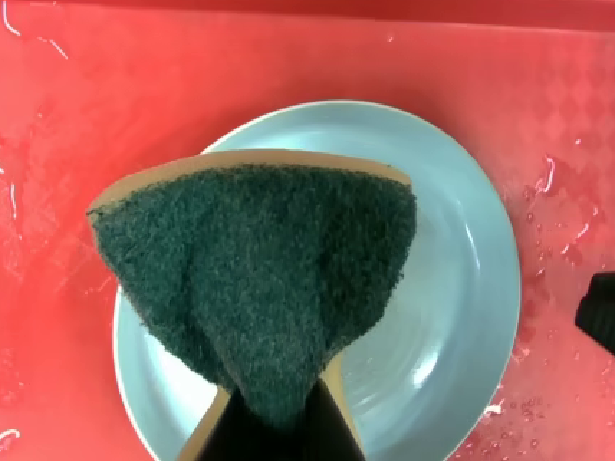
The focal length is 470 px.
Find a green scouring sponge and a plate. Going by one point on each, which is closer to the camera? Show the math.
Green scouring sponge: at (252, 237), depth ≈ 7.5 cm
Plate: at (424, 365), depth ≈ 23.6 cm
Compare the depths: 7.5 < 23.6
Closer: green scouring sponge
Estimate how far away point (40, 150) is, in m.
0.175
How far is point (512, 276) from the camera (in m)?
0.225
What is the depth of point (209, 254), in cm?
7.6
